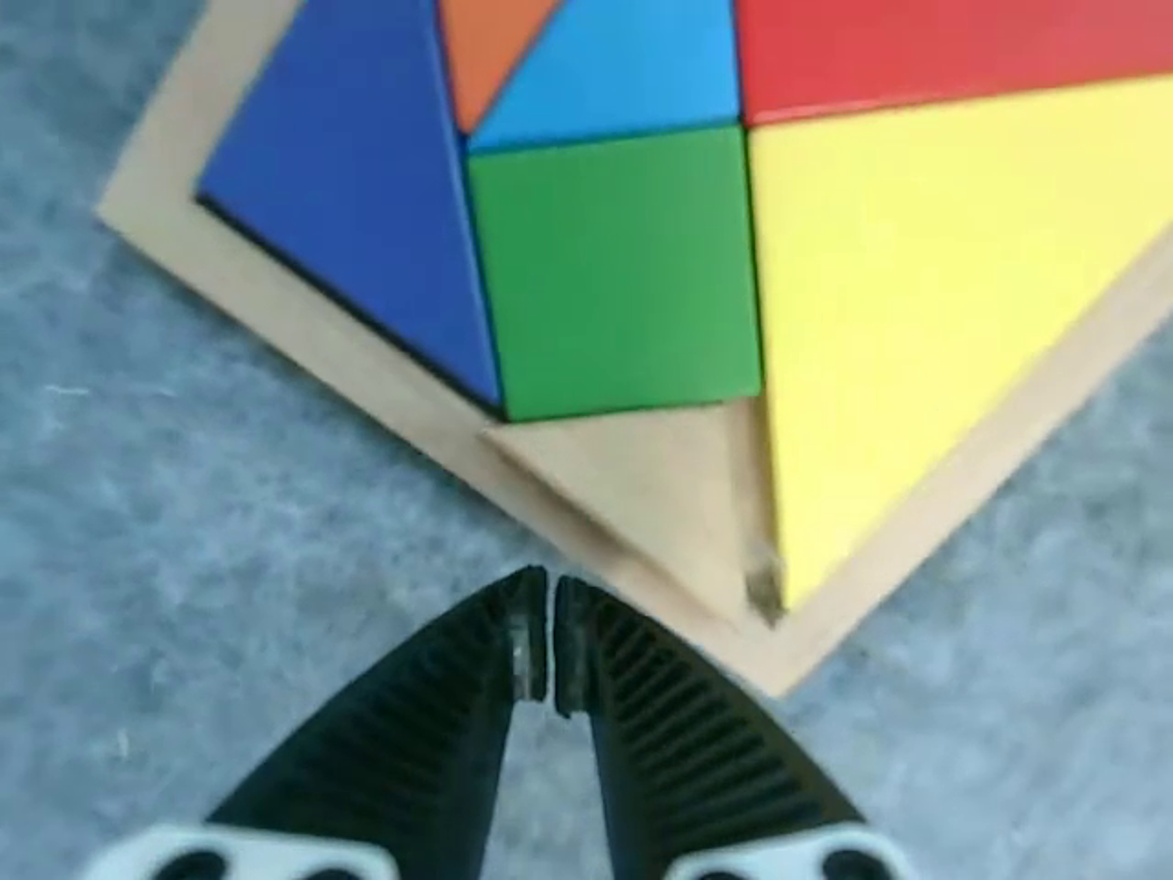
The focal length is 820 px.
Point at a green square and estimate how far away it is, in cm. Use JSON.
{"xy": [616, 242], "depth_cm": 10.7}
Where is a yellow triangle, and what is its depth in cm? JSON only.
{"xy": [939, 239], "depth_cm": 10.7}
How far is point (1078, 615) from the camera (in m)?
0.134
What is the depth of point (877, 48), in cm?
9.9
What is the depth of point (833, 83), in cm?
10.1
